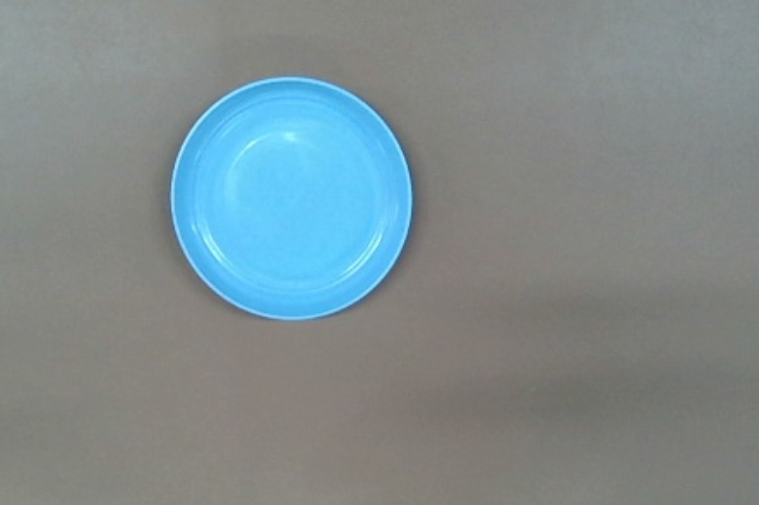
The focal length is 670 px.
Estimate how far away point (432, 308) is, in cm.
59.7
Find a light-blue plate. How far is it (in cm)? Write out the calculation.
Location: (292, 187)
Opposite edges: (291, 77), (291, 319)
Apparent size = 319 − 77 = 242 px
Physical size ≈ 20.1 cm
Depth = focal length × physical size ÷ apparent size = 670 × 20.1 ÷ 242 = 55.6 cm
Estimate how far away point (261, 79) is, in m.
0.55
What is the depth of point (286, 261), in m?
0.58
